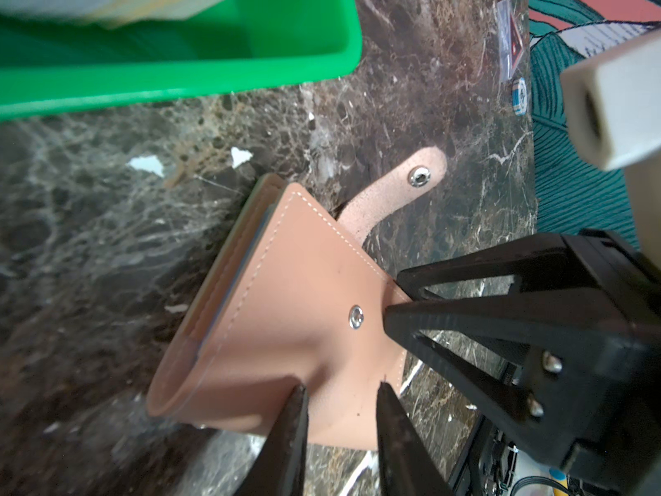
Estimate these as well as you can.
How far is pixel <548, 214> from where the picture was taken? In camera coordinates, pixel <548, 214> has a depth of 0.480 m.
Which is closer to where the photo was taken from, pixel <34, 293> or pixel <560, 178>? Weighing pixel <34, 293> against pixel <560, 178> for camera distance, the nearer is pixel <34, 293>.
How far does the camera sit from pixel <256, 92>? Pixel <256, 92> lies at roughly 0.101 m from the camera.
If I'm looking through this camera, how far away is pixel <506, 251>? Relative to the camera, pixel <506, 251> sits at a depth of 0.132 m.
Pixel <411, 447> is how far from the camera? The scene depth at pixel <411, 447> is 0.067 m.
Is the separation between pixel <360, 354> and the camera under 0.2 m? True or false? true
